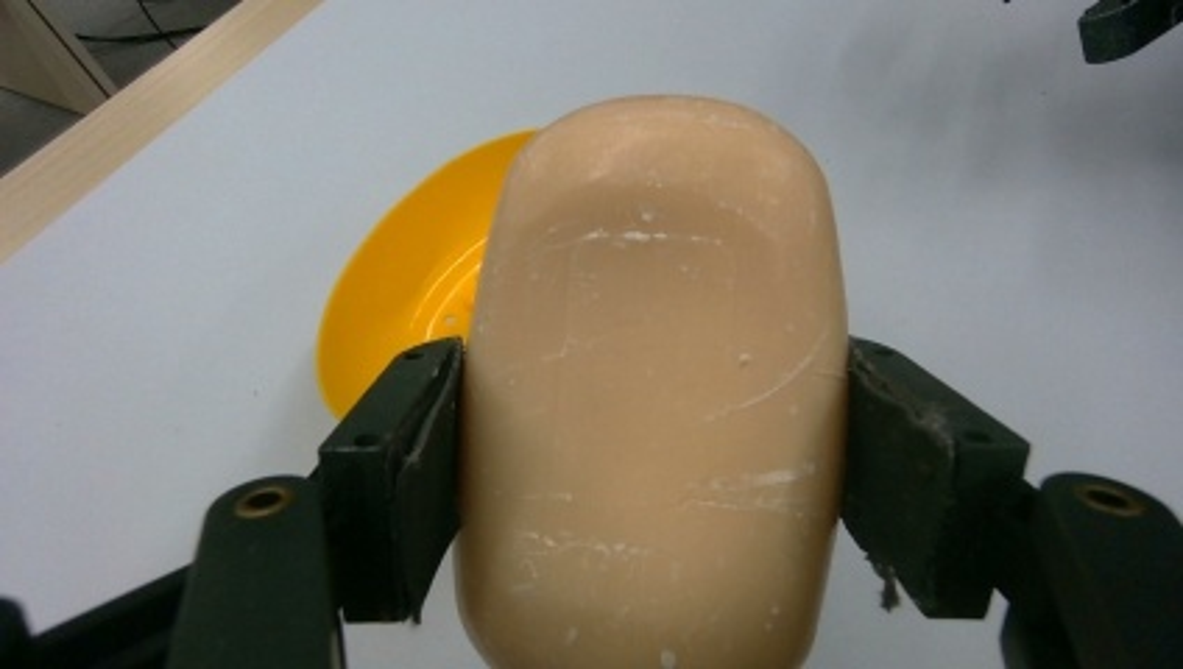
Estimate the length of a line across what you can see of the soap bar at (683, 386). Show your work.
Real span: about 5.4 cm
Endpoints: (467, 376), (843, 394)
Span in pixels = sqrt((843 - 467)^2 + (394 - 376)^2) = 376 px
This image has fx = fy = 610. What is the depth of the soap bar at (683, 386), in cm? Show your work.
Depth = focal length * real span / span in pixels = 610 * 5.4 / 376 = 8.8 cm
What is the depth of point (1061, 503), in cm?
6.2
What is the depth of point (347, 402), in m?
0.176
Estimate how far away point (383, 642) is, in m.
0.184
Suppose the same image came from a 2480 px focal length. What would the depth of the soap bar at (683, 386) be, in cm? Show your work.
Depth = focal length * real span / span in pixels = 2480 * 5.4 / 376 = 35.6 cm
